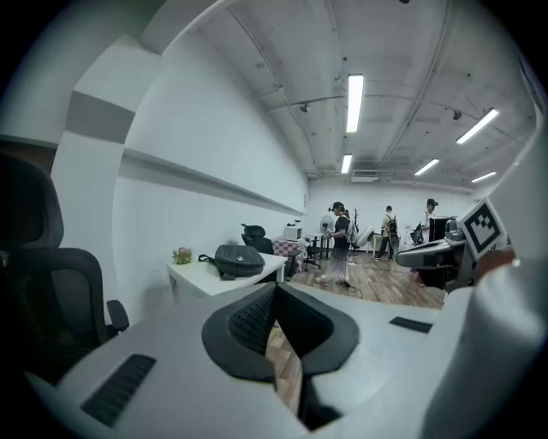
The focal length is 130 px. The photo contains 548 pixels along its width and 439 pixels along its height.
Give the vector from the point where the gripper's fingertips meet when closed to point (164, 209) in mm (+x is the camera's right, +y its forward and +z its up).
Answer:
(-875, 736, 131)

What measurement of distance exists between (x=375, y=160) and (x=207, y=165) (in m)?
5.005

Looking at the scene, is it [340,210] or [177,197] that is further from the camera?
[340,210]

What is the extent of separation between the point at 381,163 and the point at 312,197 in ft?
9.375

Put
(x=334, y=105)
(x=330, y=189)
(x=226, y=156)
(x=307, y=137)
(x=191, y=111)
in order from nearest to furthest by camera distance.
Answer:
(x=191, y=111) → (x=226, y=156) → (x=334, y=105) → (x=307, y=137) → (x=330, y=189)

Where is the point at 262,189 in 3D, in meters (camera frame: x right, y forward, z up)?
(-0.179, 1.943, 0.452)

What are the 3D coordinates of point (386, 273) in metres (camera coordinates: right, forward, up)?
(2.598, 2.301, -1.242)

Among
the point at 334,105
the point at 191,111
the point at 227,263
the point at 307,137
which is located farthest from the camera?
the point at 307,137

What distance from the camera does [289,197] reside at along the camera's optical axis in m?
3.101

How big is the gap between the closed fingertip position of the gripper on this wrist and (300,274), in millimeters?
2706

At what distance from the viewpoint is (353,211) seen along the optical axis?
4.503 metres

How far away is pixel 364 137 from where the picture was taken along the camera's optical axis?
8.560ft

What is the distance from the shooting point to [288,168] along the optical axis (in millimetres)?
3033

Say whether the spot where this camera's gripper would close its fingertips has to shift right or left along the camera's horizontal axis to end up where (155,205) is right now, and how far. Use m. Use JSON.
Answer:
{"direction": "left", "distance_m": 0.906}

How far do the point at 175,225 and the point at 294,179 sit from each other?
315.6 centimetres

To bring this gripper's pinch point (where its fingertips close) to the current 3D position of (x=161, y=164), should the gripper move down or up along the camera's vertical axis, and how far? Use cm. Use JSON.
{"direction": "up", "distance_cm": 47.1}

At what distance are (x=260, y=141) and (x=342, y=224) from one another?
1834mm

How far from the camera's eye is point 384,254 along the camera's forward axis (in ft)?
12.587

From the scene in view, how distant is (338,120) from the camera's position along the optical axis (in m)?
2.120

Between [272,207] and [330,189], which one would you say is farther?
[330,189]

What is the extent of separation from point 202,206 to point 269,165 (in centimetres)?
136.9

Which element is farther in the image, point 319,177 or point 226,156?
point 319,177

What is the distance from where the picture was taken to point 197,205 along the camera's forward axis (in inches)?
44.41

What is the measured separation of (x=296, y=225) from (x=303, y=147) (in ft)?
7.013

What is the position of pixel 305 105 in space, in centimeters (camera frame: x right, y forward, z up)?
(47.6, 157.4, 174.0)

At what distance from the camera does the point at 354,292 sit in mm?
1724

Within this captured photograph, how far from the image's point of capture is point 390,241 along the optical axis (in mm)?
3060
